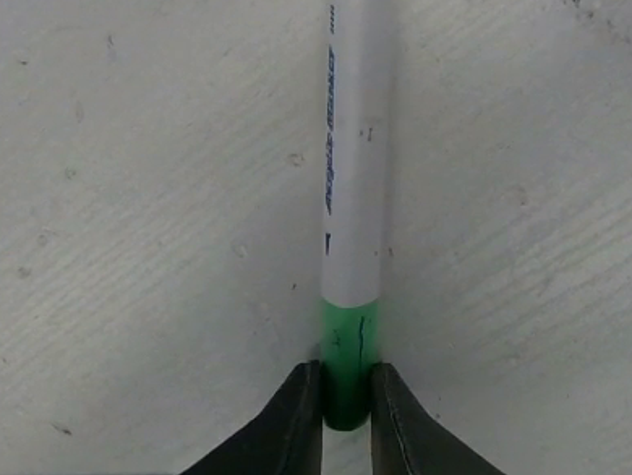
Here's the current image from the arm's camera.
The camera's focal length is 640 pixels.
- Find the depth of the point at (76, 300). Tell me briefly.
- About 6.0 inches from the camera.
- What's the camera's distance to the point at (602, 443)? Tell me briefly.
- Roughly 5.9 inches.
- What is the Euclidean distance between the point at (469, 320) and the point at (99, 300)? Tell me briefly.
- Estimated: 3.4 inches.
